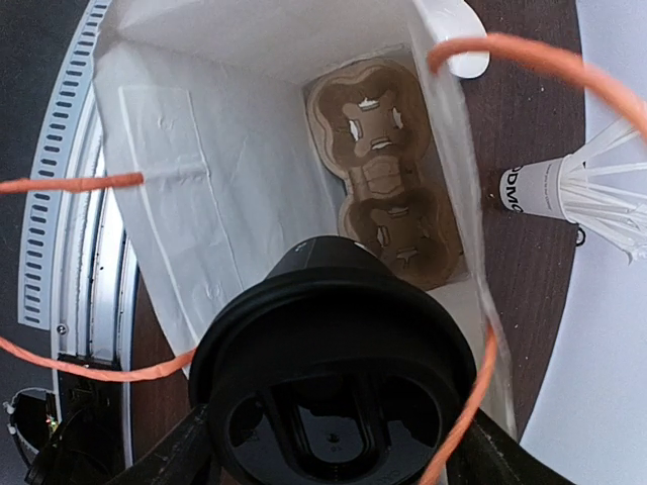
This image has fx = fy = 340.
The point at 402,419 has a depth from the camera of seventy-nine millimetres.
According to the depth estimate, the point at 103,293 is two hundred seventy-five millimetres from the camera.
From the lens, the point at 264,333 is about eighty-one millimetres away.
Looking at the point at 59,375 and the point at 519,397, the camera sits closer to the point at 59,375.
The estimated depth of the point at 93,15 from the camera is two hundred thirty-seven millimetres.
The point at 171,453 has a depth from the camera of sixty-three millimetres.
